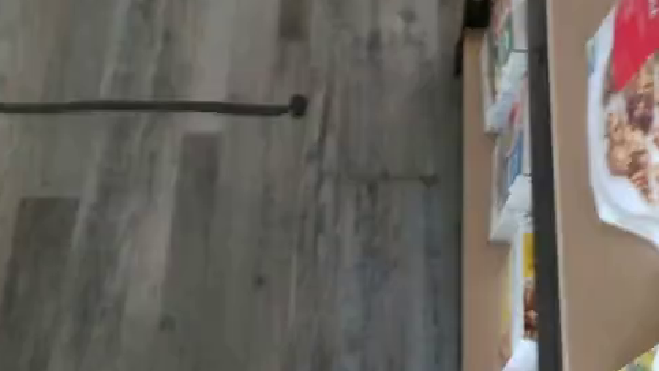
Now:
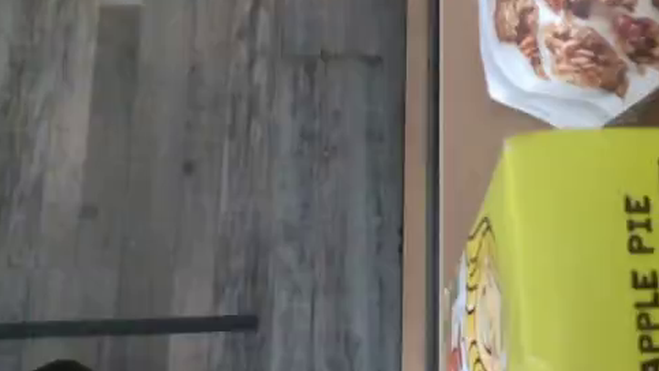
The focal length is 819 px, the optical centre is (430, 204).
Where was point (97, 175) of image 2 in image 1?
[175, 288]
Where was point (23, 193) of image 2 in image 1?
[107, 305]
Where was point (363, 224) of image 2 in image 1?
[422, 335]
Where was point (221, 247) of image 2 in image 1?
[289, 357]
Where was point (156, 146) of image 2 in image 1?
[230, 261]
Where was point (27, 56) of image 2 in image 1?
[115, 179]
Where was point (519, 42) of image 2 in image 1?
[630, 176]
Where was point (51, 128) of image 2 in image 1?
[134, 245]
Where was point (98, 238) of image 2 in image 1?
[174, 348]
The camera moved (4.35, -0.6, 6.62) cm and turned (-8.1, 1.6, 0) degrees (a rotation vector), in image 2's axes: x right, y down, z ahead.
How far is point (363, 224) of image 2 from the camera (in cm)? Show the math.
In image 1: (422, 335)
Lens distortion: small
Corrected for the turn = (422, 335) rotated by (8.1, -1.6, 0) degrees = (399, 218)
Disparity in x = 399 - 363 = 36 px
Pixels from centre = 399 - 430 = -31 px
Depth = (focal length · move right - pixels from centre · move ahead) / disparity = (819 · 4.35 - (-31) · 6.62) / 36 = (3562.65 - (-205.22)) / 36 = 3767.87 / 36 = 104.7 cm
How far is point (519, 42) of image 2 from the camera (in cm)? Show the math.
In image 1: (630, 176)
Lens distortion: small
Corrected for the turn = (630, 176) rotated by (8.1, -1.6, 0) degrees = (609, 59)
Disparity in x = 609 - 519 = 90 px
Pixels from centre = 609 - 430 = 179 px
Depth = (focal length · move right - pixels from centre · move ahead) / disparity = (819 · 4.35 - 179 · 6.62) / 90 = (3562.65 - 1184.98) / 90 = 2377.67 / 90 = 26.4 cm
